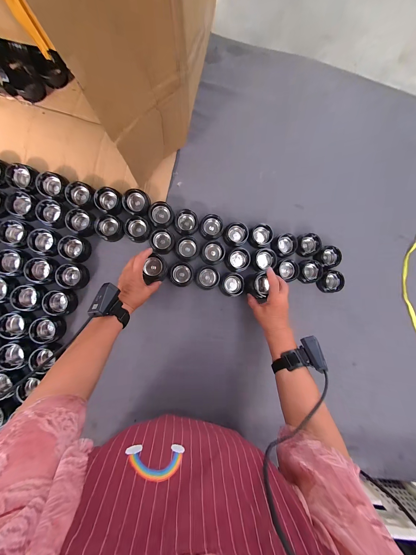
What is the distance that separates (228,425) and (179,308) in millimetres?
350

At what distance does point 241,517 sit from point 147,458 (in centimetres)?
10.6

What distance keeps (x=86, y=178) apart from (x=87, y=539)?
0.638m

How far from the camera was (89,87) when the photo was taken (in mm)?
270

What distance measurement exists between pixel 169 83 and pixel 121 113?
0.113m

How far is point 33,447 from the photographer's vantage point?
220 mm

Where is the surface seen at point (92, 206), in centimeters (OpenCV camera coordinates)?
(-29.6, -18.2, 51.5)

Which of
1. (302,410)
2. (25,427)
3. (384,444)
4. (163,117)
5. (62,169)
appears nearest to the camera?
(25,427)

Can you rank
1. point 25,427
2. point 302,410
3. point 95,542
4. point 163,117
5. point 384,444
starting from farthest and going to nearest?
point 384,444
point 163,117
point 302,410
point 25,427
point 95,542

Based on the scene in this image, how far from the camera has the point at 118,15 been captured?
0.837 ft

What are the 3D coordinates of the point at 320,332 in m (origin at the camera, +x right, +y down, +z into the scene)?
(0.357, 0.175, 0.636)

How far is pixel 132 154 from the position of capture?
41.1 centimetres

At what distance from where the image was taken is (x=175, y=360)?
1.861 ft

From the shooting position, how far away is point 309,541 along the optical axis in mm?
179

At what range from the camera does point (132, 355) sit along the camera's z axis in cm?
52.0

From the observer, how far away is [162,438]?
0.822 ft

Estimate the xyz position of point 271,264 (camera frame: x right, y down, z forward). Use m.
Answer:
(0.179, -0.036, 0.568)

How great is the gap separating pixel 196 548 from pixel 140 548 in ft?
0.142

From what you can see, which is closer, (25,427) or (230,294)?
(25,427)

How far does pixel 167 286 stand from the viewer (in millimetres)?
533

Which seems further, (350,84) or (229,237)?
(350,84)

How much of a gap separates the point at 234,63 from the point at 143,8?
48.8cm
